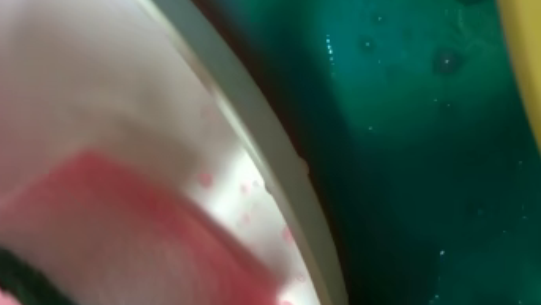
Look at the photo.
Work out how far the sponge at [131, 264] is from the camera's viewpoint.
4 inches
am i right that the spot at pixel [227, 272] is further from camera than the spot at pixel [453, 49]
yes
Which is closest to the camera between the spot at pixel [281, 277] and the spot at pixel [505, 147]?
the spot at pixel [505, 147]
How far from the camera would you say the spot at pixel [238, 174] is?
4 inches
What's the camera depth reading for the spot at pixel [358, 57]?
3 inches
If I'm looking through this camera, how far away is the spot at pixel [134, 35]?
4 inches
The spot at pixel [281, 277] is how far from the sponge at [131, 264]?
1 inch
Work out how far the spot at pixel [227, 272] is from the spot at pixel [134, 35].
2 inches
